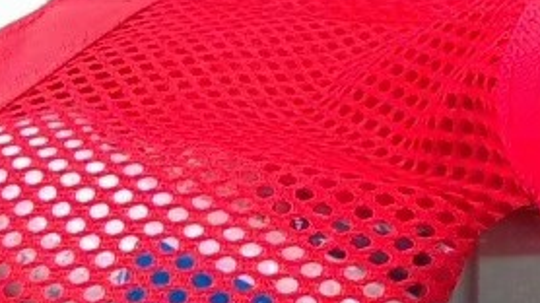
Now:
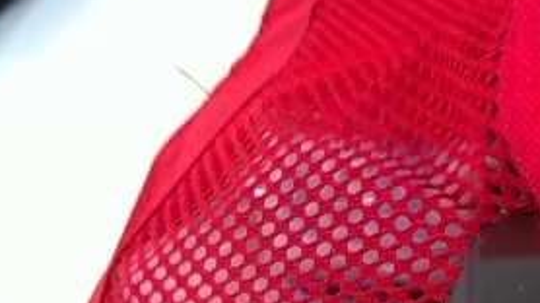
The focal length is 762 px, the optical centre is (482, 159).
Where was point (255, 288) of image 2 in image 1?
[116, 167]
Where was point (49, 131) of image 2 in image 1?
out of view
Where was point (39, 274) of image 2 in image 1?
out of view
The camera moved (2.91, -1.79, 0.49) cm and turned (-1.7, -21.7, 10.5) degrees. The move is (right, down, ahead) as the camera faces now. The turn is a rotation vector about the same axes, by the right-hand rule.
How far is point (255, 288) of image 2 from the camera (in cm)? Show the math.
Match in image 1: (116, 167)
Lens distortion: small
Without the rotation = (116, 167) rotated by (1.7, 21.7, -10.5) degrees = (433, 180)
Parallax in x = 433 - 255 = 178 px
Pixels from centre = 433 - 482 = -49 px
Depth = (focal length * move right - pixels from centre * move ahead) / parallax = (762 * 2.91 - (-49) * 0.49) / 178 = (2217.42 - (-24.01)) / 178 = 2241.43 / 178 = 12.6 cm
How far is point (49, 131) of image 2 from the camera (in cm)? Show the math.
Match in image 1: out of view, so can't triangulate
Estimated depth: about 23.7 cm
